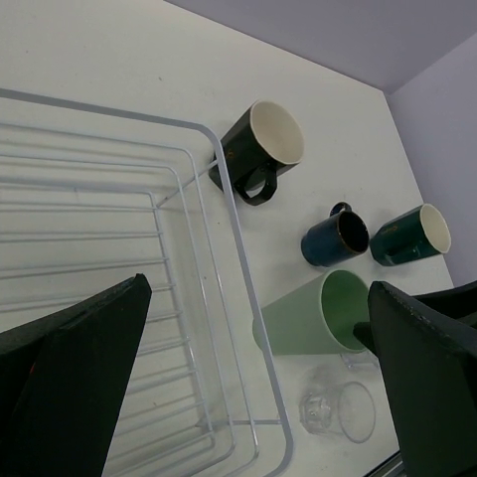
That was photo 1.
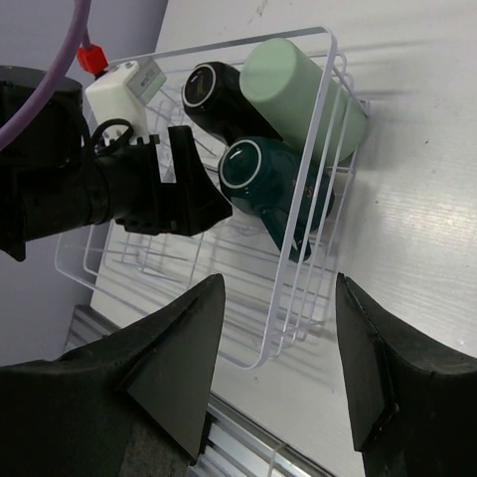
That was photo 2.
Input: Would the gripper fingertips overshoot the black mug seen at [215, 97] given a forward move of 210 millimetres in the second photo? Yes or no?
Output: no
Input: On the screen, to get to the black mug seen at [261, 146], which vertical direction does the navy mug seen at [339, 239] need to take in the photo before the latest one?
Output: up
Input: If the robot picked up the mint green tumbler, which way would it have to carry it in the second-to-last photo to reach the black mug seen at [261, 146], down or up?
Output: up
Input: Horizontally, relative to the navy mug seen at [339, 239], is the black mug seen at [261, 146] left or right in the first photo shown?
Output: left
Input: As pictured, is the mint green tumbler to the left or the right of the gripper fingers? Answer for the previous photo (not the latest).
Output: right
